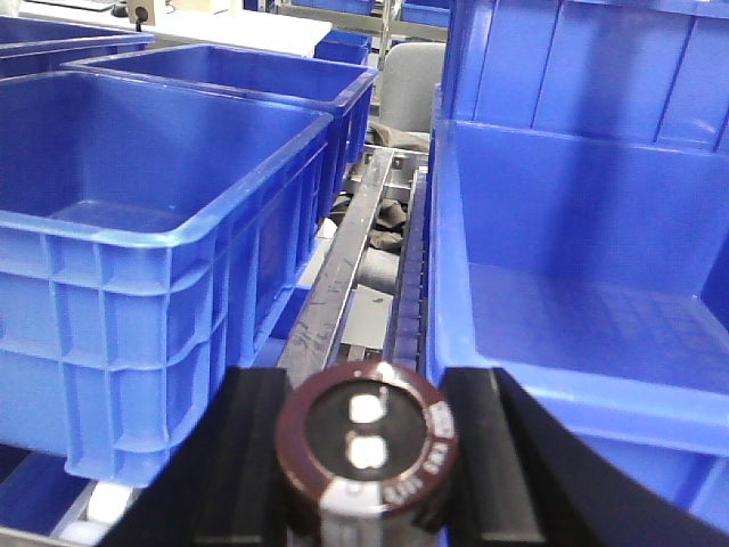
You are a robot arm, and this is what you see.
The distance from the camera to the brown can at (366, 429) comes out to 4 inches.
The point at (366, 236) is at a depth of 29 inches.
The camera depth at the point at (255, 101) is 26 inches.
